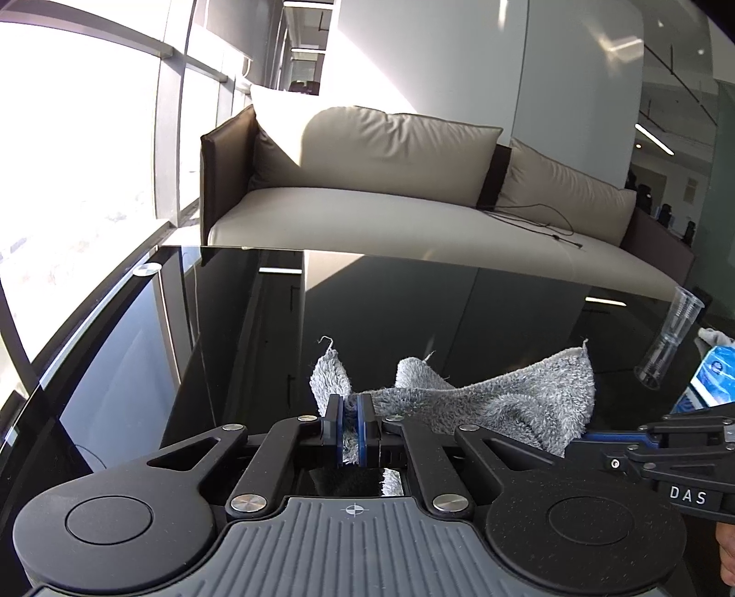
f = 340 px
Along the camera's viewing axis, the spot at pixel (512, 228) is 106 cm out.
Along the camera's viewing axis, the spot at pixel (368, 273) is 46 cm out.
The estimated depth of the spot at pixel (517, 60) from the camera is 124 cm.
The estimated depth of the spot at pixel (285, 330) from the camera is 32 cm.
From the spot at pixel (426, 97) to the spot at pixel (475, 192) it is 53 cm.
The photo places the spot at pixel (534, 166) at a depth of 133 cm.
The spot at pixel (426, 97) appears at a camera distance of 135 cm.
